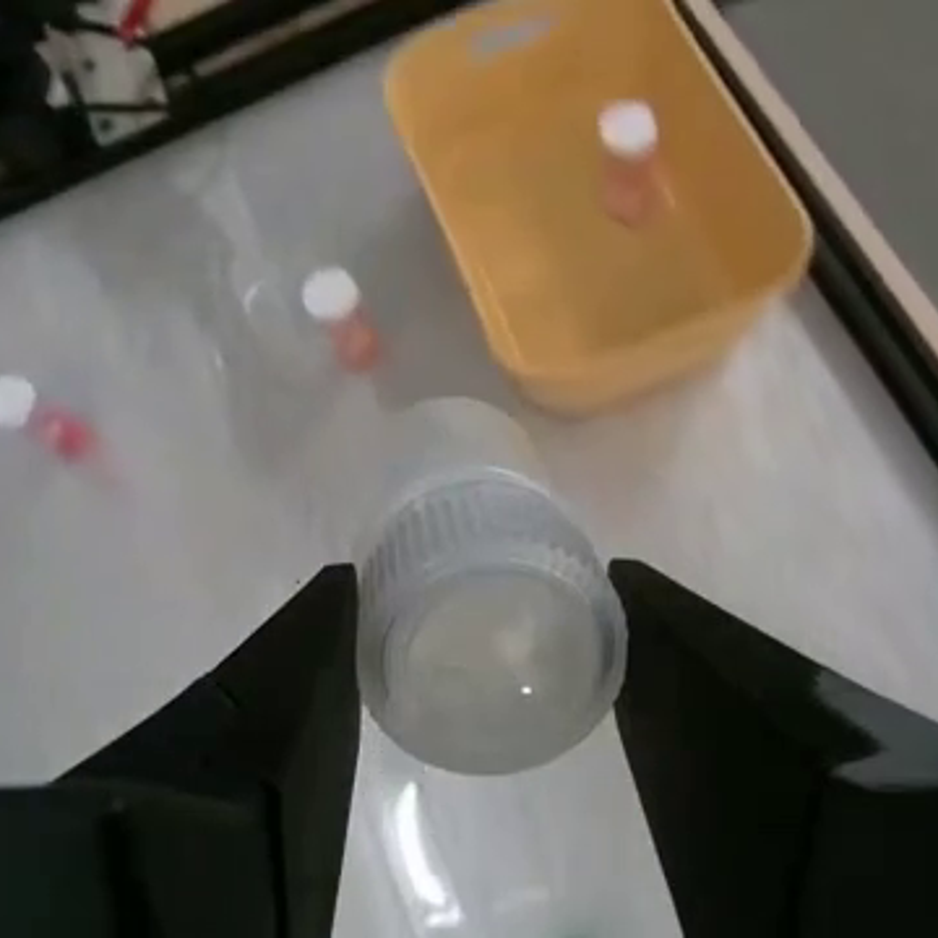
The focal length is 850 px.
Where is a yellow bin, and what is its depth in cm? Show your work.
Location: (618, 303)
Edges: (451, 249), (740, 116)
Size in pixels = √((740 - 451)² + (249 - 116)²) = 318 px
Physical size ≈ 16.0 cm
Depth = focal length × physical size / size in pixels = 850 × 16.0 / 318 = 42.8 cm
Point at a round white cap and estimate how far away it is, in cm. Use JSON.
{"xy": [11, 392], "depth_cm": 42.7}
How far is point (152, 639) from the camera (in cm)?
43.2
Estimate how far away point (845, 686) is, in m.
0.07
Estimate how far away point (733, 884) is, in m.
0.07
